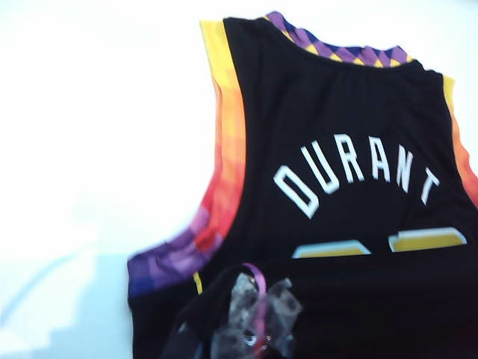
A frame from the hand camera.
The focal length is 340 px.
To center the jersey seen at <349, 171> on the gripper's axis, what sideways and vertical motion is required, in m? right 0.10 and down 0.06
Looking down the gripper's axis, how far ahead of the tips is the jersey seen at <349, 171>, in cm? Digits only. 21
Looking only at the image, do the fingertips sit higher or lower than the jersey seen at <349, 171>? lower
